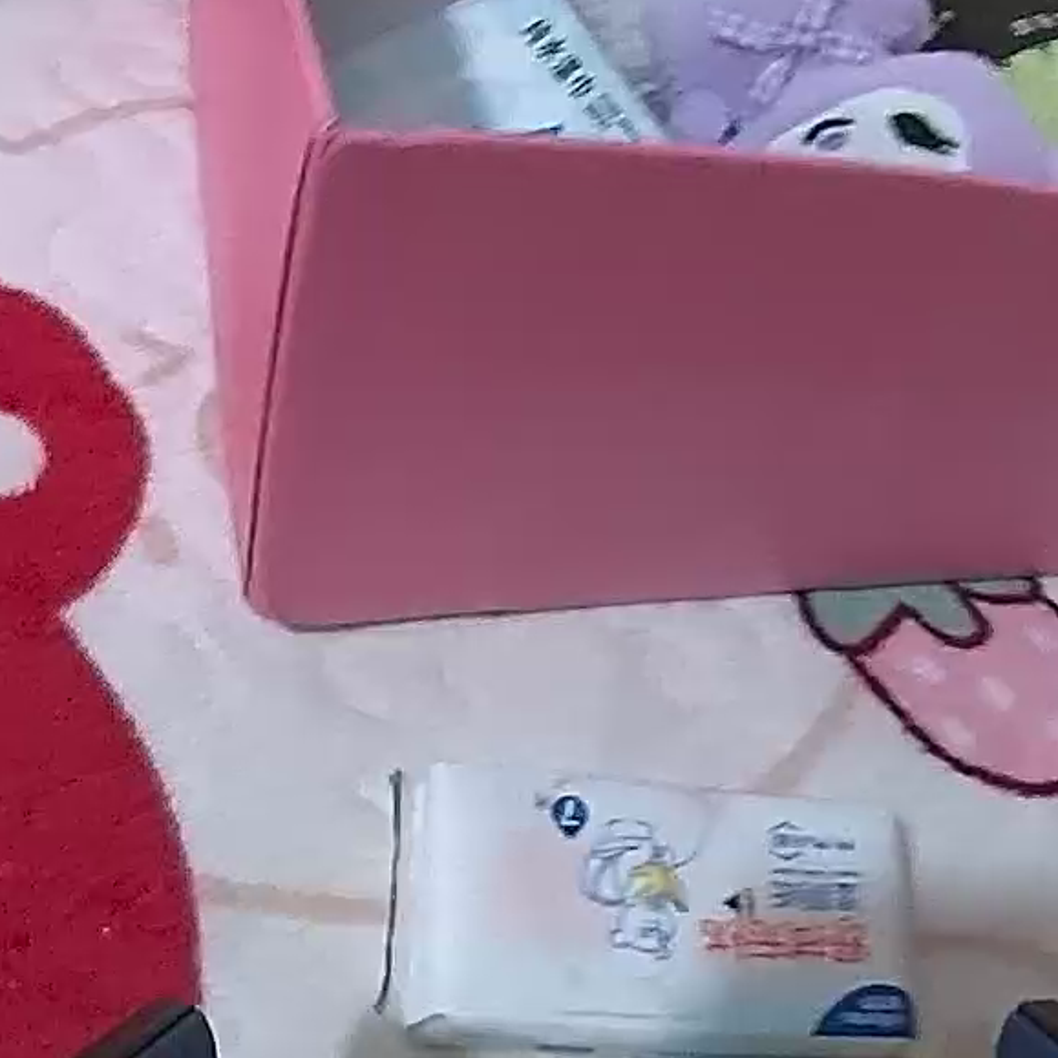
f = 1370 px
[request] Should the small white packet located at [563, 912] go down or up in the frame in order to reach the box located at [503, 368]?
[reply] up
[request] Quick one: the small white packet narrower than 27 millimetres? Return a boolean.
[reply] false
